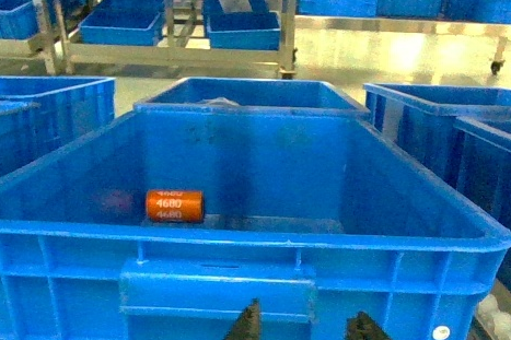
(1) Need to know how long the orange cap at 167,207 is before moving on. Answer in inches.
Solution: 3.0 in
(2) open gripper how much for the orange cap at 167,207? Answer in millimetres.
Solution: 41 mm
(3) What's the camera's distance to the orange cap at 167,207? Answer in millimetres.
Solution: 586 mm
